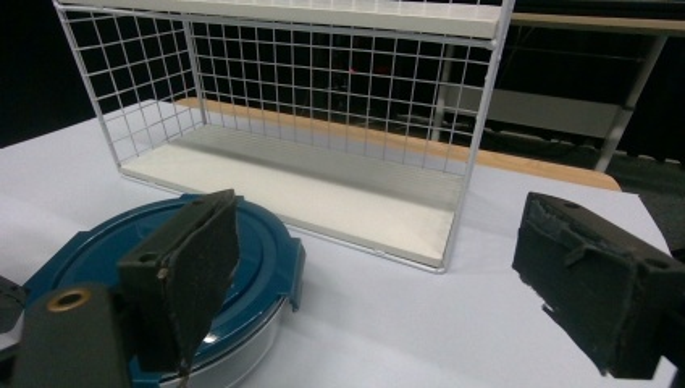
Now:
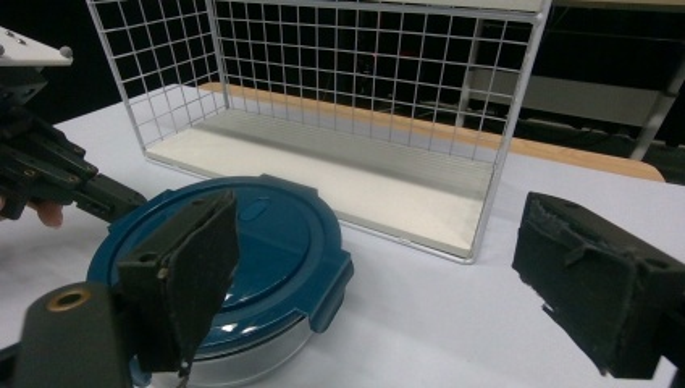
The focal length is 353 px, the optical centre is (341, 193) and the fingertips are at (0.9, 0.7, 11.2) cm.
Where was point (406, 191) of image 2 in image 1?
[380, 204]
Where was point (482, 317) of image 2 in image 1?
[454, 324]
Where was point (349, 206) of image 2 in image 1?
[325, 219]
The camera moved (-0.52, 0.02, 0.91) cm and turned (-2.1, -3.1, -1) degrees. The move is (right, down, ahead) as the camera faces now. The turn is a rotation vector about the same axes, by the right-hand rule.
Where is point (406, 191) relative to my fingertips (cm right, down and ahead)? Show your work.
In image 1: (380, 204)
Lens distortion: small
Without the rotation = (380, 204) rotated by (2.1, 3.1, 1) degrees = (399, 192)
Disparity in x = 399 − 406 = -7 px, too small to triangulate
Depth ≈ 35.6 cm
Right of the camera = (x − centre x) × depth / focal length = (406 − 341) × 35.6 / 353 = 6.6 cm
Down from the camera = (y − centre y) × depth / focal length = (191 − 193) × 35.6 / 353 = -0.2 cm
Offset = (right, down, depth) − fingertips = (6.6, -0.2, 35.6) − (0.9, 0.7, 11.2) = (5.7, -0.9, 24.4) cm
Would closing now pinch that exact spot? no
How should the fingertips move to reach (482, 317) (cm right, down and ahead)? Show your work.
In image 1: (454, 324)
Lens distortion: small, but the parallax is too slight for a reliable depth
Depth ≈ 25.2 cm
Right of the camera = (x − centre x) × depth / focal length = (482 − 341) × 25.2 / 353 = 10.1 cm
Down from the camera = (y − centre y) × depth / focal length = (317 − 193) × 25.2 / 353 = 8.9 cm
Offset = (right, down, depth) − fingertips = (10.1, 8.9, 25.2) − (0.9, 0.7, 11.2) = (9.2, 8.2, 14.0) cm
Would closing now pinch that exact spot? no
